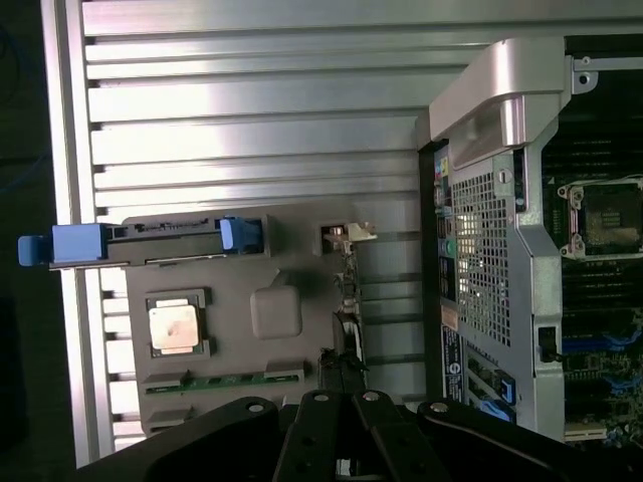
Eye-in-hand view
**Question:** I need the actual distance from the spot at pixel (198, 432) to the spot at pixel (50, 393), not the on-screen one. Use m.
**Answer:** Approx. 1.443 meters

**Question:** I need the actual distance from the spot at pixel (623, 410) to the spot at pixel (551, 68), not the on-screen one. Use m.
**Answer:** Approx. 0.343 meters

**Question:** I need the actual distance from the spot at pixel (280, 129) to the spot at pixel (370, 50), not the on-screen one. Use m.
**Answer:** Approx. 0.114 meters

**Question:** For the spot at pixel (50, 393) and the spot at pixel (198, 432), whose distance to the camera is larger?
**Answer:** The spot at pixel (50, 393)

**Question:** Can you tell how far the spot at pixel (280, 129) is from the camera, in m?
**Answer:** Approx. 0.377 meters

**Question:** Estimate depth: the spot at pixel (370, 50). Use m.
**Answer:** Approx. 0.376 meters

